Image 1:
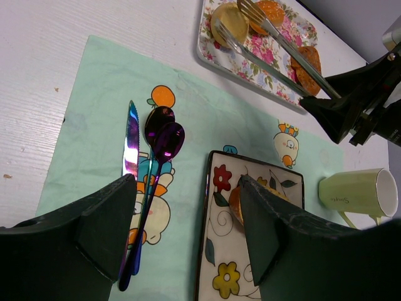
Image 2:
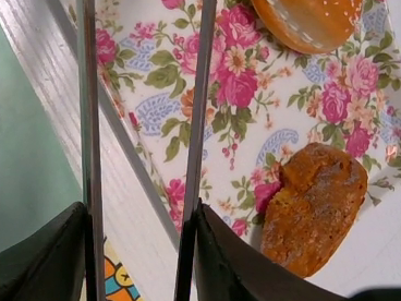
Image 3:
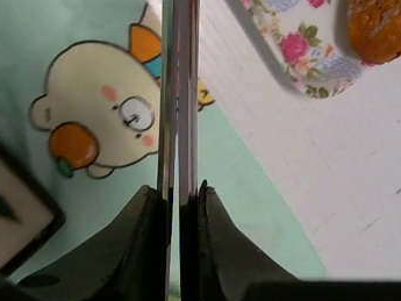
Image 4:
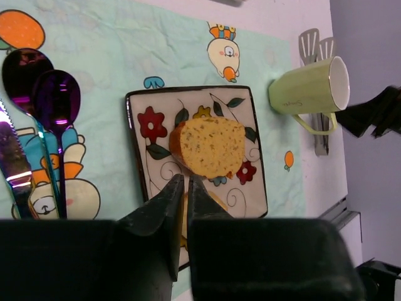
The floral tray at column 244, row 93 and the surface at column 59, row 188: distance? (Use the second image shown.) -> Looks like 13.0 centimeters.
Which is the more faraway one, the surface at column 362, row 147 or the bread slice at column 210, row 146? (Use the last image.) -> The surface at column 362, row 147, by depth.
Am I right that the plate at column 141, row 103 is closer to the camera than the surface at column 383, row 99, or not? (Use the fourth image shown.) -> Yes.
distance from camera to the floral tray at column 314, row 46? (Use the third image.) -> Depth: 25.2 centimeters.
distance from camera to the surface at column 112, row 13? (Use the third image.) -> Around 21.7 centimeters.
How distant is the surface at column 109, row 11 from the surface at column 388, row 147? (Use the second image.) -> roughly 24.6 centimeters
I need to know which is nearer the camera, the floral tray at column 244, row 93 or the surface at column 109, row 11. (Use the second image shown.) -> That would be the surface at column 109, row 11.
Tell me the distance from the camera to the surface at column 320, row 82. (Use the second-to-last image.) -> Maybe 25.3 centimeters.
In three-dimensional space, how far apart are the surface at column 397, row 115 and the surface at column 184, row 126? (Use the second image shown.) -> Roughly 18.7 centimeters in a straight line.
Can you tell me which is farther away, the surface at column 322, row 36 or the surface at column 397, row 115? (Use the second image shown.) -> The surface at column 397, row 115 is deeper.
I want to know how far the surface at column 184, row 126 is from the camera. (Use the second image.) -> It's 25.9 centimeters away.
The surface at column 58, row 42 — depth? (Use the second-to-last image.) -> It's roughly 21.3 centimeters from the lens.
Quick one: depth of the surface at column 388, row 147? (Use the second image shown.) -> The depth is 35.5 centimeters.
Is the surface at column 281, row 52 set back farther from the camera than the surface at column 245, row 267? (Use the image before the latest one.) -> Yes.
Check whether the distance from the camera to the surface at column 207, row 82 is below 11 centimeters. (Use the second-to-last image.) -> No.
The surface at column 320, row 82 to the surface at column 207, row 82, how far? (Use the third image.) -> Close to 6.4 centimeters.
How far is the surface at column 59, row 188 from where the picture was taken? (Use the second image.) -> Around 22.6 centimeters.
